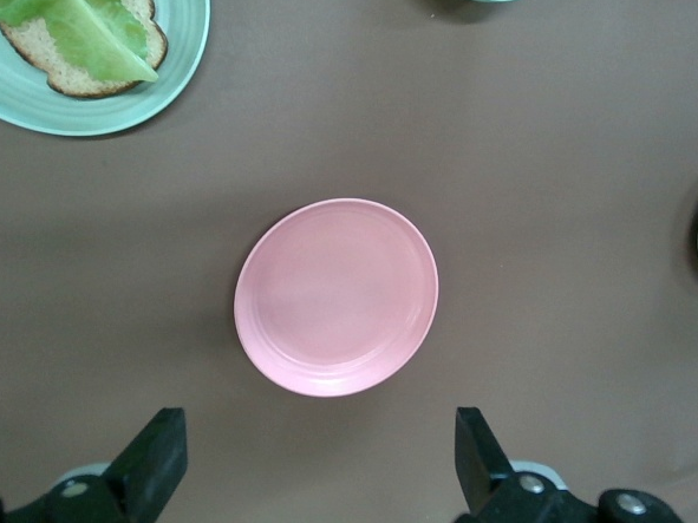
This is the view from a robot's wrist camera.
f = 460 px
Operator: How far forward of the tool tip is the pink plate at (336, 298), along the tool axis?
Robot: 0.289 metres
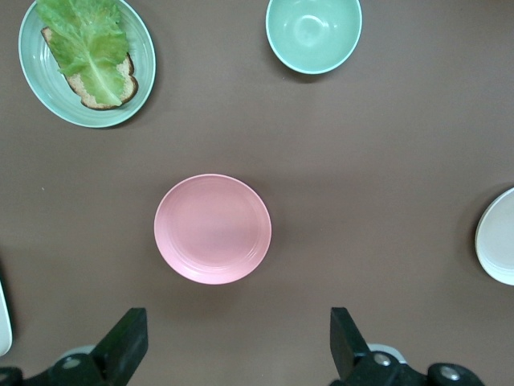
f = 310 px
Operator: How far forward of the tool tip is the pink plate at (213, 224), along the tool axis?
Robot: 0.383 metres
